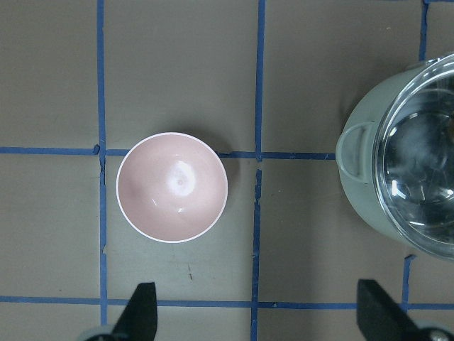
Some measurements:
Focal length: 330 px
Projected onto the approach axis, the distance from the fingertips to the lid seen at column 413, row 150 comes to 29.3 cm.
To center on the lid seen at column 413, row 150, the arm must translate right.
